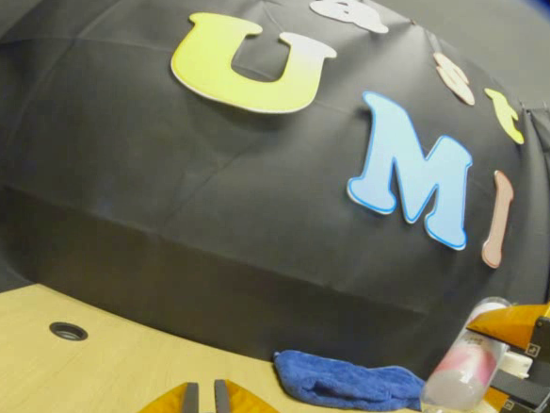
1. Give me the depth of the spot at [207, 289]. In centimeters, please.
About 51.1 cm.
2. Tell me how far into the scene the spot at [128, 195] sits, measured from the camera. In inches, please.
It's about 19.3 in away.
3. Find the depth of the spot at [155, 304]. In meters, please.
About 0.490 m.
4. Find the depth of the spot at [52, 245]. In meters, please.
Somewhere near 0.446 m.
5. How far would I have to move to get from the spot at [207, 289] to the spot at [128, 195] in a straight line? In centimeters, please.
It comes to 24.1 cm.
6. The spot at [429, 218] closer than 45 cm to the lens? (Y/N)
N
